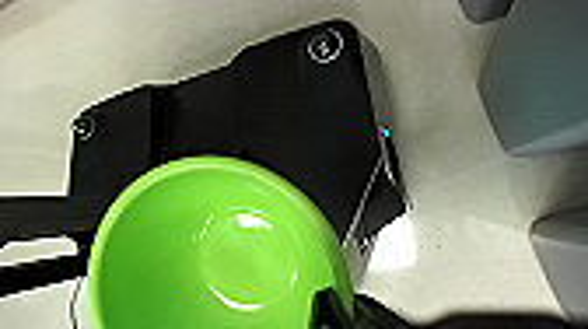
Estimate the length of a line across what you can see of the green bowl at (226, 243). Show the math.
Real span ~ 11.9 cm
Edge pixels: (92, 243), (337, 243)
Apparent span = 337 - 92 = 245 px
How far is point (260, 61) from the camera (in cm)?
54.1
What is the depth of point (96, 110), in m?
0.682
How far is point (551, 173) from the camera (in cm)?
61.4
